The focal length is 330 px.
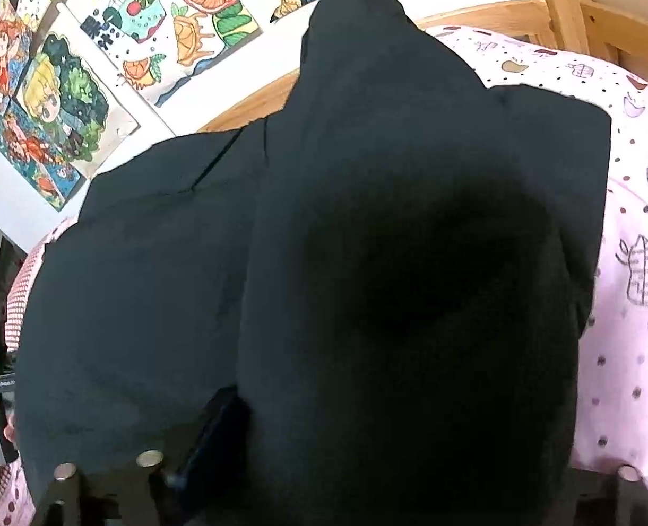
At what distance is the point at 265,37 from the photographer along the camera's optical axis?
1.383ft

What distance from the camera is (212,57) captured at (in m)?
0.448

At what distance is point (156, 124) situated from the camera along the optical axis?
0.551 metres

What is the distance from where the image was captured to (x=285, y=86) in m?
0.426

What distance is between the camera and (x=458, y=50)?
0.182 meters

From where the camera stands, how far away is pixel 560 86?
0.383ft

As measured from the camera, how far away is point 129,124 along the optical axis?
21.52 inches

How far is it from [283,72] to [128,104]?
1.054ft

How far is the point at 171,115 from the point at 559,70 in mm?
612

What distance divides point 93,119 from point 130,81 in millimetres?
143

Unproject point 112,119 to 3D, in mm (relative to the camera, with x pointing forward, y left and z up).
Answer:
(534, 441, 315)

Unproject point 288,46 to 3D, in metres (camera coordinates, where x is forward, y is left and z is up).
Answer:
(0.431, 0.060, 0.342)

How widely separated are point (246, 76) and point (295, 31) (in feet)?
0.371

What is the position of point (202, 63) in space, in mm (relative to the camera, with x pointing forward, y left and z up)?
(456, 208, 346)

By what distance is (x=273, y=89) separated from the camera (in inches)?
17.01

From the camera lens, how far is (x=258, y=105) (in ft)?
1.489

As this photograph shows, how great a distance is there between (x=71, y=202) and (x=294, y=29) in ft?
2.447
